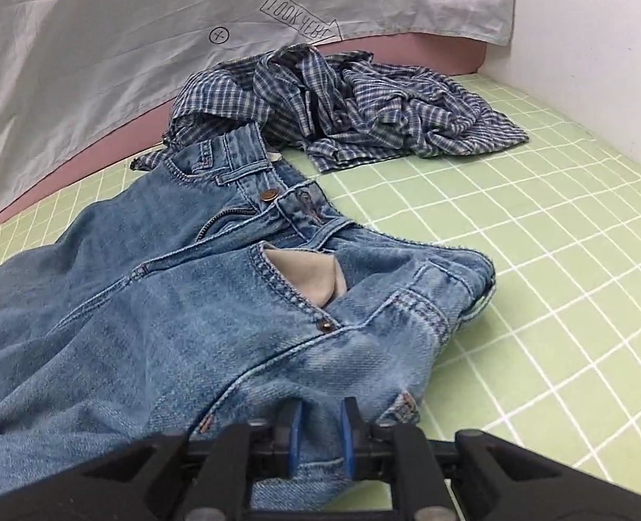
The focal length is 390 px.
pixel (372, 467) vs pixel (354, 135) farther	pixel (354, 135)
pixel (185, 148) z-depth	0.372 meters
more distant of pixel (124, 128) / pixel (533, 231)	pixel (124, 128)
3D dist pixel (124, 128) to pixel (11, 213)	0.227 meters
